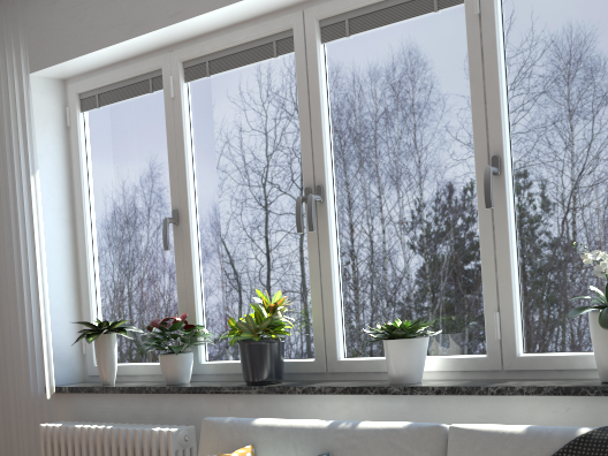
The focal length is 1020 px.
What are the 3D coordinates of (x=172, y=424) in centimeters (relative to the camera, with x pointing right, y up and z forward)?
(-56, -84, 430)

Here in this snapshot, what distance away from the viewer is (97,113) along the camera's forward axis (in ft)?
16.4

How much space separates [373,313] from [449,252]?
405mm

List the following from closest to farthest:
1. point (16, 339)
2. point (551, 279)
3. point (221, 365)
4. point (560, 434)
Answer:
1. point (560, 434)
2. point (551, 279)
3. point (221, 365)
4. point (16, 339)

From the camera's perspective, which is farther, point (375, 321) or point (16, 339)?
point (16, 339)

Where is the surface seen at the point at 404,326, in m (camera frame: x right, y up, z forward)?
(0.36, -0.35, 3.64)

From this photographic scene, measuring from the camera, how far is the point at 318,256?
13.5ft

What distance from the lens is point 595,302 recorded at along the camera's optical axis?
334 centimetres

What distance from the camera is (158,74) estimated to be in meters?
4.71

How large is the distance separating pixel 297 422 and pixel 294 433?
5 cm

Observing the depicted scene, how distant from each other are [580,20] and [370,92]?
32.9 inches

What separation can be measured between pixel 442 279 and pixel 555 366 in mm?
539

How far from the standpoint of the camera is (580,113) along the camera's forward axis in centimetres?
351

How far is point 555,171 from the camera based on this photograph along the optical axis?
3555 millimetres

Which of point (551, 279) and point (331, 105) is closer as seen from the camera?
point (551, 279)

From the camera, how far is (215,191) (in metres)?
4.51

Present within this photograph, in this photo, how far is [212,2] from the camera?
4189 millimetres

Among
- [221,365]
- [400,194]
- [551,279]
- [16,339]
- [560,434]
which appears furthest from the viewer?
[16,339]

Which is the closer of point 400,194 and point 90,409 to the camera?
point 400,194

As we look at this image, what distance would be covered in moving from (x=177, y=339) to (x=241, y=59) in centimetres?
122

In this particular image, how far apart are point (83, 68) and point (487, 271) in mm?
2304

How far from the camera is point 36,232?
15.6ft

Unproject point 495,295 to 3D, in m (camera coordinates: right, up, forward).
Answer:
(0.67, -0.24, 3.63)
